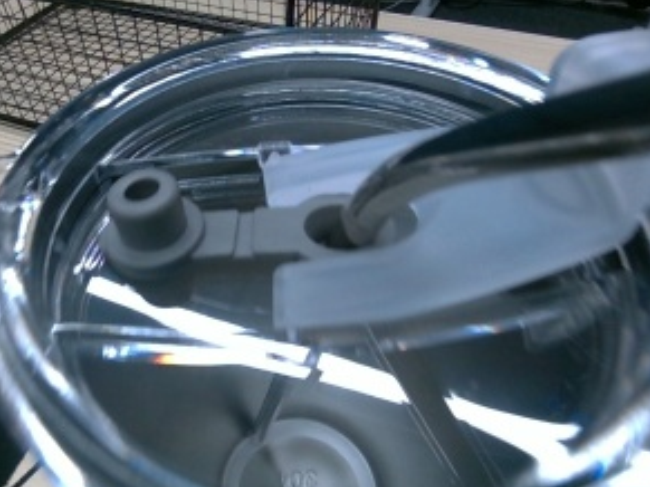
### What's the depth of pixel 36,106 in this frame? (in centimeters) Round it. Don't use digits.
Thirty-five centimetres.

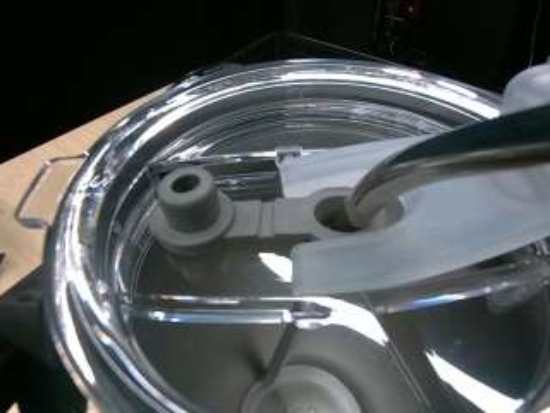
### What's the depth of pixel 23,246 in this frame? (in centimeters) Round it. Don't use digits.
Forty-two centimetres.

